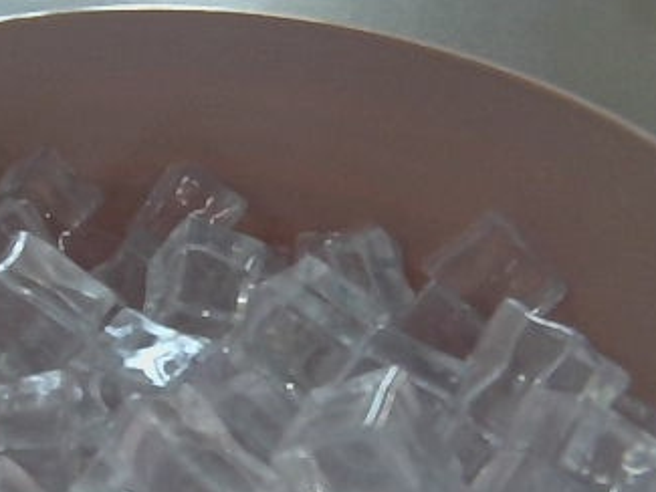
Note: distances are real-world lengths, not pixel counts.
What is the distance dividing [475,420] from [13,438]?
9.3cm

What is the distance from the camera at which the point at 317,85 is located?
26.4 cm

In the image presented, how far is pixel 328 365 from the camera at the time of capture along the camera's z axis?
0.21 meters

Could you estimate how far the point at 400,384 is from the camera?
18.2 centimetres

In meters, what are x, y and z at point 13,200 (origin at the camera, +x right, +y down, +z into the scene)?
(-0.081, -0.012, 0.237)

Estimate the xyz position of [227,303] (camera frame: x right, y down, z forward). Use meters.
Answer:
(-0.025, 0.014, 0.236)

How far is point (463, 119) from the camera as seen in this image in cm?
25.3

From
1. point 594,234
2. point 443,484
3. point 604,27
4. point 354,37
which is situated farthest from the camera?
point 604,27

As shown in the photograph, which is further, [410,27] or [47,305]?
[410,27]

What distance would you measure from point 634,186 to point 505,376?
5.5cm

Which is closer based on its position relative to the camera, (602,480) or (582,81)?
(602,480)

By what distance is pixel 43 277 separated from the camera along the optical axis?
0.21 meters

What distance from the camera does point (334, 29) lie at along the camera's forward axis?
25.8cm

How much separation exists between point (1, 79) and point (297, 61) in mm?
79

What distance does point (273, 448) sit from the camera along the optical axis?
186mm

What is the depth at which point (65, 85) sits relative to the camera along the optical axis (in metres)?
0.25

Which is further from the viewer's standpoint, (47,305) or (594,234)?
(594,234)

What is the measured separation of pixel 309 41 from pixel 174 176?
51mm

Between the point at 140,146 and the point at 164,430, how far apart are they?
0.366 ft

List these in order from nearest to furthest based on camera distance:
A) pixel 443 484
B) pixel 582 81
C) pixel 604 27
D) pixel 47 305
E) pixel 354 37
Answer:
pixel 443 484, pixel 47 305, pixel 354 37, pixel 582 81, pixel 604 27

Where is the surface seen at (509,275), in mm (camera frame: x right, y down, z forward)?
(45, 8, 242)

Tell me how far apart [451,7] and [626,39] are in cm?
9.4

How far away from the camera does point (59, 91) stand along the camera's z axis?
0.805 ft
